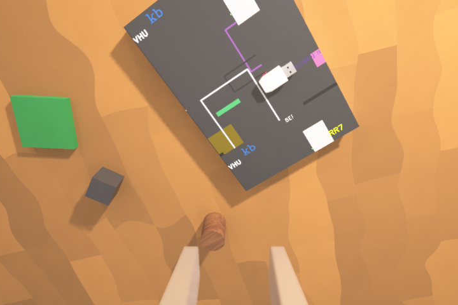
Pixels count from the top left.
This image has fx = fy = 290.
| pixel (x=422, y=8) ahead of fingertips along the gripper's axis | 25.0 cm |
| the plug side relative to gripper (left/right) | right |
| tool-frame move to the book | 0.6 cm left, 3.5 cm up, 23.1 cm forward |
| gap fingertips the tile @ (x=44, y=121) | 32.5 cm |
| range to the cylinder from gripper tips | 25.8 cm |
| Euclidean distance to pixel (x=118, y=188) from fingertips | 30.5 cm |
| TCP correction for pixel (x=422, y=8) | 19.5 cm right, 9.6 cm up |
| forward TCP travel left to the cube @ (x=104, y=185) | 21.9 cm |
